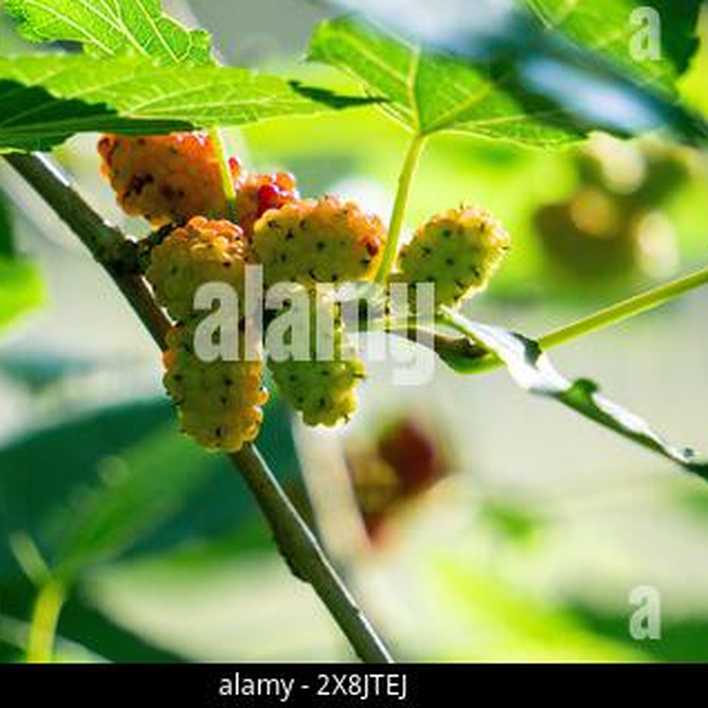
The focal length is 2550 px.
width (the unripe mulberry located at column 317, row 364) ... 1.2 cm
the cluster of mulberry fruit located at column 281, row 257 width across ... 5.1 cm
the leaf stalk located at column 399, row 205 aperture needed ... 0.2 cm
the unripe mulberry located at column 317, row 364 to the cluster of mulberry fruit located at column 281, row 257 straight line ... 1.6 cm
